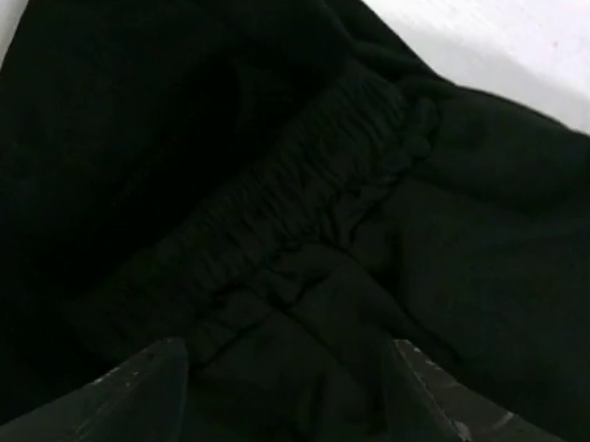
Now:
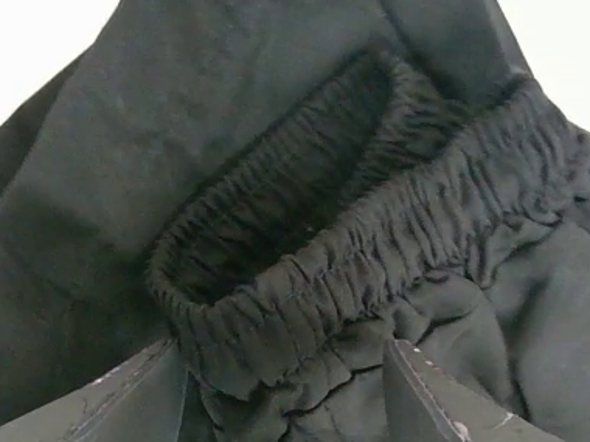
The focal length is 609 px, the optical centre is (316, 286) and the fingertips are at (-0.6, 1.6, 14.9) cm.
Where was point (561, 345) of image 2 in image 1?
[439, 285]
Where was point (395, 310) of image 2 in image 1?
[263, 279]
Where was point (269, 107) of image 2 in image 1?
[143, 122]
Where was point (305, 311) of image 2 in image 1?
[167, 291]
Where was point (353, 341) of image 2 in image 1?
[226, 308]
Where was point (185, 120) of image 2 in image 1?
[74, 146]
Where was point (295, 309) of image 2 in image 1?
[157, 290]
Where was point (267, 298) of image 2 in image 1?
[130, 286]
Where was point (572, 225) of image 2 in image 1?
[412, 181]
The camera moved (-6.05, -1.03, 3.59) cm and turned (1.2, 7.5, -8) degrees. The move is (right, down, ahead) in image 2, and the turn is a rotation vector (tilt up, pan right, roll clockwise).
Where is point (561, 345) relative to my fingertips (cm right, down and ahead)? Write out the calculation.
Match in image 1: (439, 285)
Lens distortion: small
With the camera's turn undone = (439, 285) rotated by (-1.2, -7.5, 8) degrees = (356, 309)
Parallax in x = 356 − 561 = -205 px
Pixels from centre = 356 − 316 = 40 px
Depth = (focal length × move right − pixels from centre × move ahead) ÷ parallax = (609 × (-6.05) − 40 × 3.59) ÷ (-205) = (-3684.45 − 143.6) ÷ (-205) = -3828.05 ÷ (-205) = 18.7 cm
Right of the camera = (x − centre x) × depth ÷ focal length = (561 − 316) × 18.7 ÷ 609 = 7.5 cm
Down from the camera = (y − centre y) × depth ÷ focal length = (345 − 286) × 18.7 ÷ 609 = 1.8 cm
From the fingertips = (right, down, depth) − fingertips = (7.5, 1.8, 18.7) − (-0.6, 1.6, 14.9) = (8.1, 0.2, 3.8) cm
Between the fingers? no
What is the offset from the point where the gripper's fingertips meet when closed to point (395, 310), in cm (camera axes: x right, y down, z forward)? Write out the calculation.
Match in image 1: (263, 279)
Lens distortion: small
With the camera's turn undone = (263, 279) rotated by (-1.2, -7.5, 8) degrees = (182, 279)
Parallax in x = 182 − 395 = -213 px
Pixels from centre = 182 − 316 = -134 px
Depth = (focal length × move right − pixels from centre × move ahead) ÷ parallax = (609 × (-6.05) − (-134) × 3.59) ÷ (-213) = (-3684.45 − (-481.06)) ÷ (-213) = -3203.39 ÷ (-213) = 15.0 cm
Right of the camera = (x − centre x) × depth ÷ focal length = (395 − 316) × 15.0 ÷ 609 = 1.9 cm
Down from the camera = (y − centre y) × depth ÷ focal length = (310 − 286) × 15.0 ÷ 609 = 0.6 cm
From the fingertips = (right, down, depth) − fingertips = (1.9, 0.6, 15.0) − (-0.6, 1.6, 14.9) = (2.5, -1.0, 0.1) cm
Between the fingers? maybe
